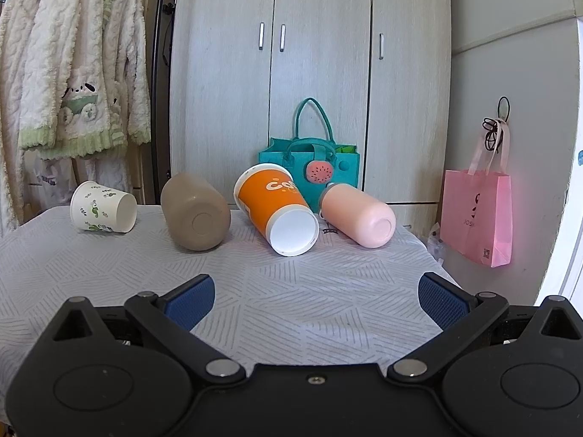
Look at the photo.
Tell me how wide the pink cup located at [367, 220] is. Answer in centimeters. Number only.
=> 5.7
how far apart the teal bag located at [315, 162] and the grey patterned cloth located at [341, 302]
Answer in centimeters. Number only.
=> 65.9
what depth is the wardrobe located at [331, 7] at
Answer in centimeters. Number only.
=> 97.2
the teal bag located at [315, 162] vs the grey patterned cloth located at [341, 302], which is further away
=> teal bag
